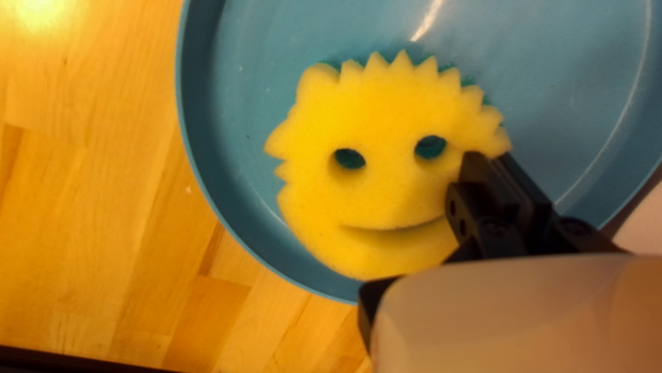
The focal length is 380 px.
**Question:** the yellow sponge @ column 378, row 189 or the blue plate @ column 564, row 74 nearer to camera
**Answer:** yellow sponge

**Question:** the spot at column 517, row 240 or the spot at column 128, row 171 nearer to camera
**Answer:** spot at column 517, row 240

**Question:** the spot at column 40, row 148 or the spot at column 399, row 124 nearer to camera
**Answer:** spot at column 399, row 124

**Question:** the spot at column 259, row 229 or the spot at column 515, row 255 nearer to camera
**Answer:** spot at column 515, row 255

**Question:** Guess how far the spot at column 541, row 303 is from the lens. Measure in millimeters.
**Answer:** 69

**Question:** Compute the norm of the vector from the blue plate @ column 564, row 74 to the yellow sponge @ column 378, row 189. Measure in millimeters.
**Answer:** 125

